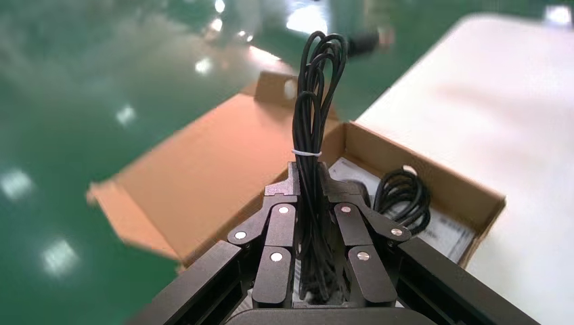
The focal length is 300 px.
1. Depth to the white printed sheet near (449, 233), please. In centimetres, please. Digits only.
29.6
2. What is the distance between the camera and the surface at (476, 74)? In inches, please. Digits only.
16.9
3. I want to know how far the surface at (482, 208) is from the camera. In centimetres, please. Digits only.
28.3
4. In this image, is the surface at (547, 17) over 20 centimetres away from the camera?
Yes
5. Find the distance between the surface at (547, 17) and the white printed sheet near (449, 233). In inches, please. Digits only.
16.8
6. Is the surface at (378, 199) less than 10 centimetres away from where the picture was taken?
No
